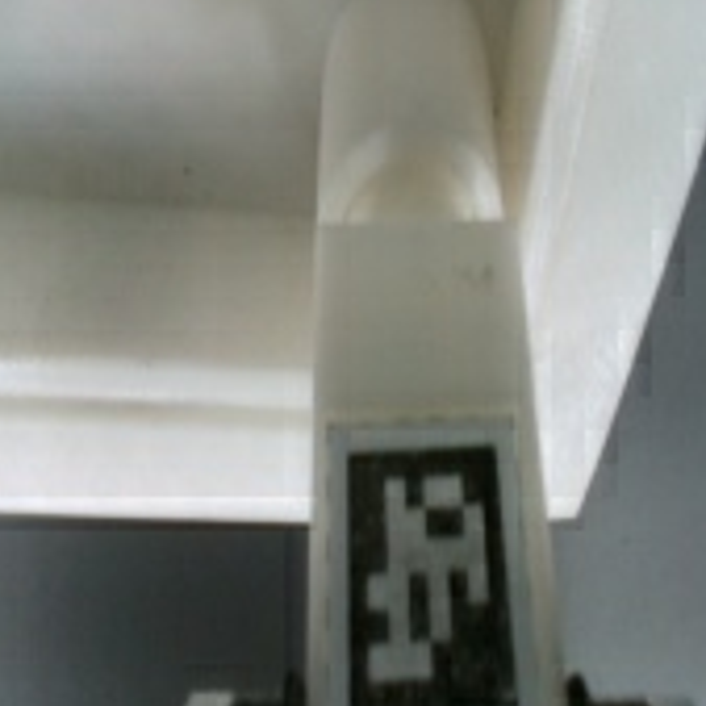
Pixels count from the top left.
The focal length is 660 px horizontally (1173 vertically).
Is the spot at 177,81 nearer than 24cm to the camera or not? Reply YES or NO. YES.
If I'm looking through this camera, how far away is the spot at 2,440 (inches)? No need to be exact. 5in.
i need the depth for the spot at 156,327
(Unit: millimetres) 132mm.
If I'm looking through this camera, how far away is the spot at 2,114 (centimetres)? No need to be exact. 13cm.
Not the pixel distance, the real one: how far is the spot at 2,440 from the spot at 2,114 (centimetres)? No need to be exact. 4cm.
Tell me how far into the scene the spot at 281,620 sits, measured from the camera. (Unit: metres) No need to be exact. 0.23m.
